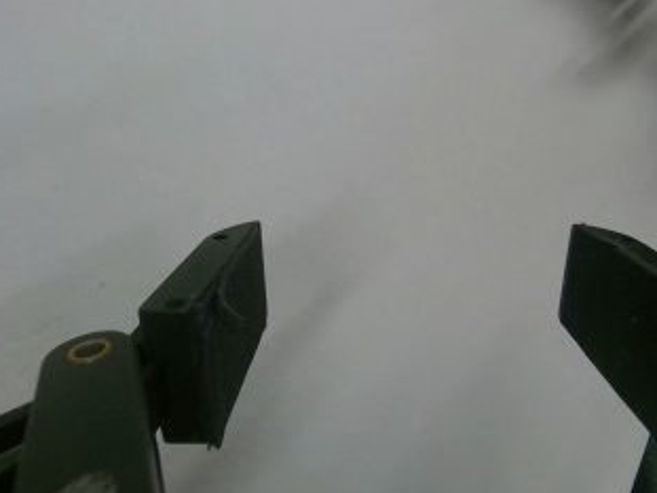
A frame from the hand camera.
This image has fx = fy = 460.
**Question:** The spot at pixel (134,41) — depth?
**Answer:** 187 millimeters

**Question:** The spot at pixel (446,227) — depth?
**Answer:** 193 millimeters

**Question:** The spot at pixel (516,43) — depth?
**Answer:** 264 millimeters

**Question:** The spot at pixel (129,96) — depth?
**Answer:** 176 millimeters

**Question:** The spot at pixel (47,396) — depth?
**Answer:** 58 millimeters

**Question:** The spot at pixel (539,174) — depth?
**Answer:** 224 millimeters

